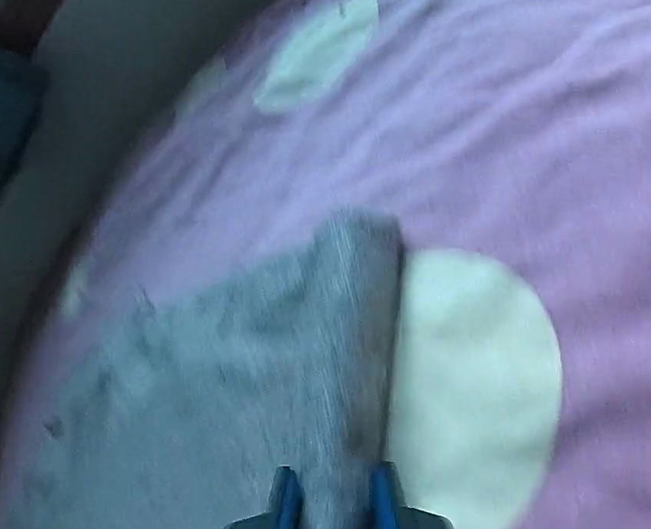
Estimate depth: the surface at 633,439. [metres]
0.072 metres
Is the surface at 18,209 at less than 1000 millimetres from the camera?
Yes
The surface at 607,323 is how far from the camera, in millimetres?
88 millimetres
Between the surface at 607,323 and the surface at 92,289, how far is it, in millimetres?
469 millimetres
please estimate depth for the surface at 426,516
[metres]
0.085 metres
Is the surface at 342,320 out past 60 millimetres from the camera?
Yes
